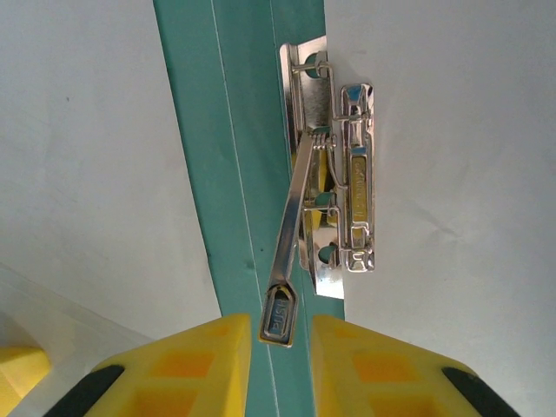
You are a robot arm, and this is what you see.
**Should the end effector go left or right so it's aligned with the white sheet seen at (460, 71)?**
For the white sheet seen at (460, 71), it's right.

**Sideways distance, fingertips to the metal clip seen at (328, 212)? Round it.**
Just about 2 cm right.

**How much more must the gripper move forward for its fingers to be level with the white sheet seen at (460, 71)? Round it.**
5 cm ahead.

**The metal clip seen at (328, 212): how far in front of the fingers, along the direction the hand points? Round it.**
The metal clip seen at (328, 212) is 5 cm ahead.

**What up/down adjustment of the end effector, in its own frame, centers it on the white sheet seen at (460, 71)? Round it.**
The up/down offset of the white sheet seen at (460, 71) from the tool axis, in the end effector's frame, is 6 cm up.

